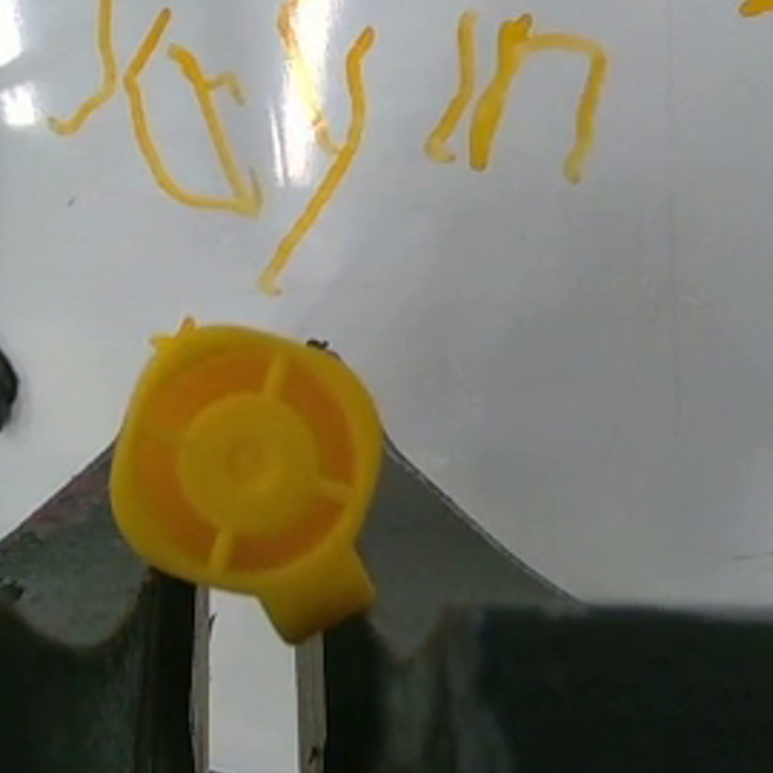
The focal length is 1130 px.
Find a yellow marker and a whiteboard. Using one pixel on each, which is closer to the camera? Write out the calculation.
Yellow marker: pixel (253, 433), depth ≈ 7.6 cm
Whiteboard: pixel (717, 362), depth ≈ 17.5 cm
Comparison: 7.6 < 17.5
Closer to the camera: yellow marker
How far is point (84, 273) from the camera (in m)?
0.218
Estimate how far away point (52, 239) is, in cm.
21.9
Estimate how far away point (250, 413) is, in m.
0.076
